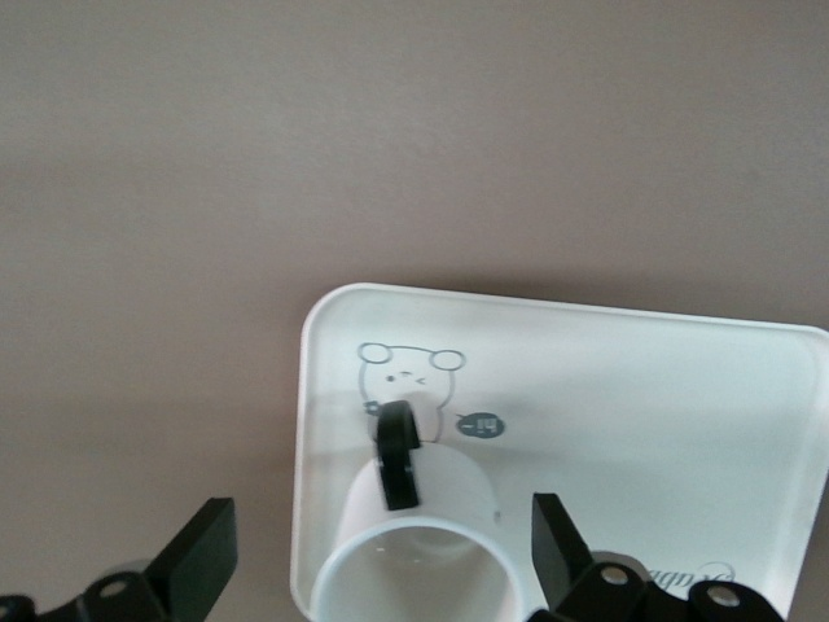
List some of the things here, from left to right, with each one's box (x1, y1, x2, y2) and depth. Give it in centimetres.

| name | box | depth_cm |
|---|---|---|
| white rectangular tray | [291, 284, 829, 619] | 29.7 |
| white mug | [311, 443, 525, 622] | 30.7 |

